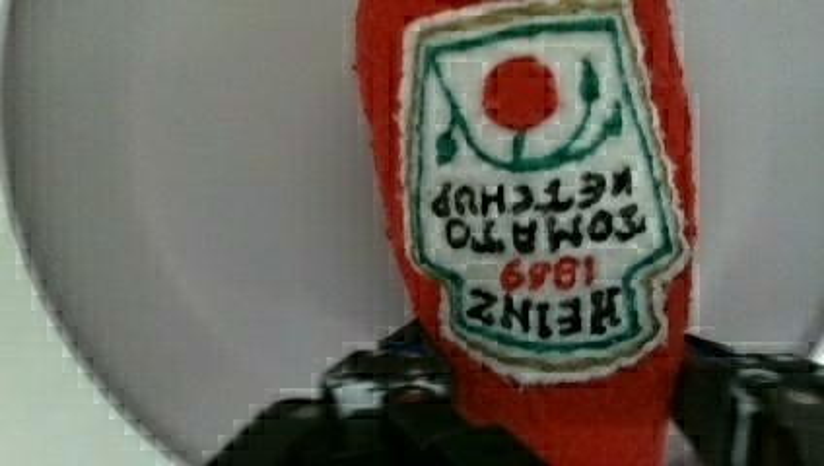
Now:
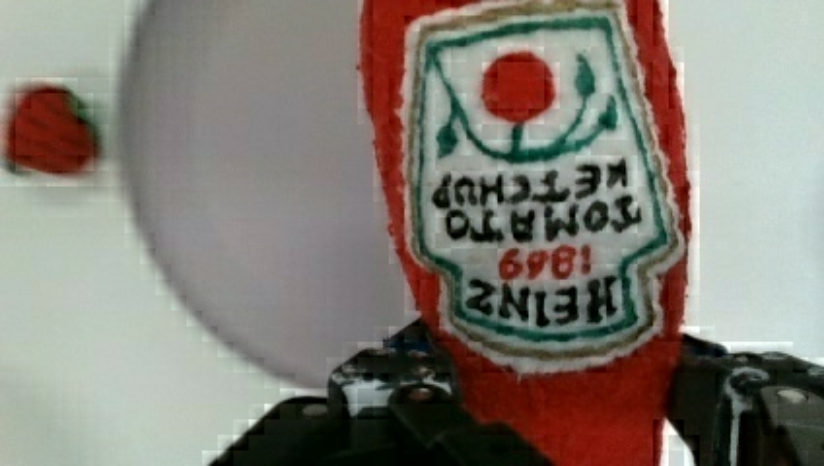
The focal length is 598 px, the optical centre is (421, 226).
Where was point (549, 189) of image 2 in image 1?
moved
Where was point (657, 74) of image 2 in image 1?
moved
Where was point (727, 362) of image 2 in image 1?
on the gripper
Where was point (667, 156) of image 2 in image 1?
moved
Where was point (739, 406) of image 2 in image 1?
on the gripper
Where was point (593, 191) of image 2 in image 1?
moved
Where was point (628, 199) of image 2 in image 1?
moved
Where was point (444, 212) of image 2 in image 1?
moved
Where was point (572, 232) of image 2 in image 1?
moved
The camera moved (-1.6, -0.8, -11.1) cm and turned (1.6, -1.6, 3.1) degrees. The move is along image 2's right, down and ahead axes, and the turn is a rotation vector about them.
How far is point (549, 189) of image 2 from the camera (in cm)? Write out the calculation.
In image 1: it moved, so can't triangulate
Depth by eye ≈ 12.8 cm
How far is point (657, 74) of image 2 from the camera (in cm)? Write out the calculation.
In image 1: it moved, so can't triangulate
Depth by eye ≈ 12.6 cm
